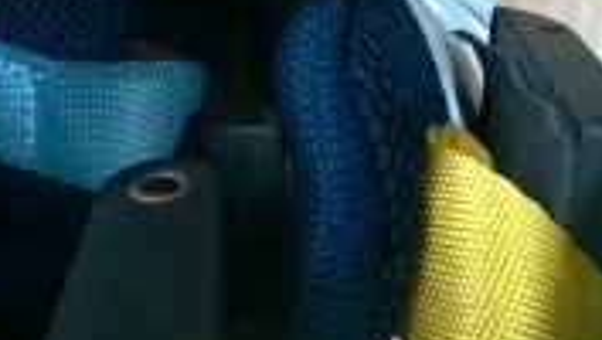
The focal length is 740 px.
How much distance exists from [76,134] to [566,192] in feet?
0.234

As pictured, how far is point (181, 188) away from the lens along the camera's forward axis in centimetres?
7.8

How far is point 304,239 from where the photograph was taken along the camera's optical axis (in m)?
0.084

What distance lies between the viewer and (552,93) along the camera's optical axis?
0.088 metres

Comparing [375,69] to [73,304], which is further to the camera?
[375,69]

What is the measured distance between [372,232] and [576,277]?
0.93 inches

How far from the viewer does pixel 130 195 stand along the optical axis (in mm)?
77

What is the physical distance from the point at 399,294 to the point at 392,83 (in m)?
0.025

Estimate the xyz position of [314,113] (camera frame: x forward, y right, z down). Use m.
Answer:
(0.086, 0.002, -0.007)

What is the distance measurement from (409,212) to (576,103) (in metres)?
0.023

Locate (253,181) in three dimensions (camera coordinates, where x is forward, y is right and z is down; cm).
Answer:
(8.5, -0.5, 0.1)

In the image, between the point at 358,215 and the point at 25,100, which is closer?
the point at 358,215

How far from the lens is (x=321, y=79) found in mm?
87

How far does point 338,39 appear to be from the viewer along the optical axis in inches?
3.52

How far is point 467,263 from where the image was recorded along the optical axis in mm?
86

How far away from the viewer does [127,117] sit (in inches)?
4.43

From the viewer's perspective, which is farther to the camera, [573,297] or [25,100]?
[25,100]

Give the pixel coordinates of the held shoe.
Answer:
(141, 73)
